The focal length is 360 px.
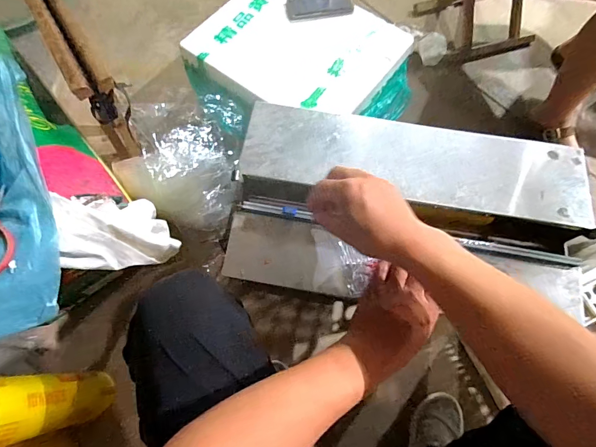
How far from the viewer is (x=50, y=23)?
0.674 meters

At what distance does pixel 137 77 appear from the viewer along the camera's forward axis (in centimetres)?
108.9

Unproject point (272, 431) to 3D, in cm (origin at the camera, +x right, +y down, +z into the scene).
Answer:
(-2.4, 19.7, 34.4)

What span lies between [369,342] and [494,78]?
1086 millimetres

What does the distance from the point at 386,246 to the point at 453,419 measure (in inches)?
23.49

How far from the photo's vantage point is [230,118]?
32.16 inches

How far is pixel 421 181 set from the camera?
0.510m

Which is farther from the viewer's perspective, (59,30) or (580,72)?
(580,72)

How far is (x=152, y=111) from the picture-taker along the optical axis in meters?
0.750

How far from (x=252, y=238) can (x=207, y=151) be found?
36.6 centimetres

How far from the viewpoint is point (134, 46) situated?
1118 millimetres

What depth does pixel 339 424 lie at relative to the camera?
76.4 centimetres

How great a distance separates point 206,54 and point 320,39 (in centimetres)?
27.0

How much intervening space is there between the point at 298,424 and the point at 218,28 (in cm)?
85.7

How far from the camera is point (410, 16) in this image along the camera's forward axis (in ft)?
4.091

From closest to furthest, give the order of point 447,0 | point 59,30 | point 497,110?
point 59,30 < point 497,110 < point 447,0

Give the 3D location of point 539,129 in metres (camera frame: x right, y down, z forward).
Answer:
(0.679, -0.266, 1.017)

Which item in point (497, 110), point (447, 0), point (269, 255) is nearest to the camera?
point (269, 255)

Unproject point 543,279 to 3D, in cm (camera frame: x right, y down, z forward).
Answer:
(33.4, 7.6, 49.5)

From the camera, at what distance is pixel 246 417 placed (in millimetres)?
338

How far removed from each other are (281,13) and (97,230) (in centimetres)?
68.2

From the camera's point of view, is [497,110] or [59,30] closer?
[59,30]
